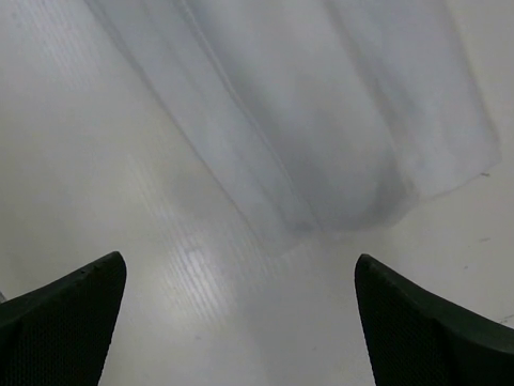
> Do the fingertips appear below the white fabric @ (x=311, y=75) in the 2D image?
Yes.
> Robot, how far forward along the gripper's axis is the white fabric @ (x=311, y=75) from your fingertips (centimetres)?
The along-axis distance from the fingertips to the white fabric @ (x=311, y=75) works out to 13.1 centimetres.
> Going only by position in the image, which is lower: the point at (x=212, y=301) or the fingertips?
The point at (x=212, y=301) is lower in the image.
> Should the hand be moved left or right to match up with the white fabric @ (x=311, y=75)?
The lateral correction needed for the white fabric @ (x=311, y=75) is to the right.
